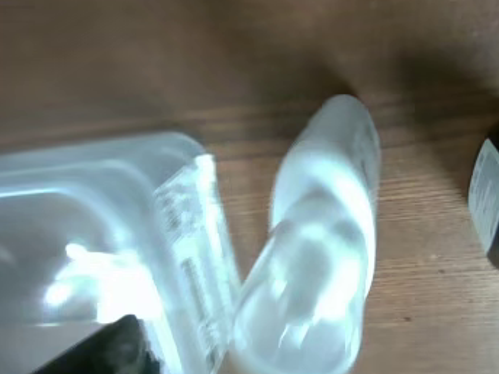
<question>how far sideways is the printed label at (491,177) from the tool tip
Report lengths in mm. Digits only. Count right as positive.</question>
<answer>69</answer>
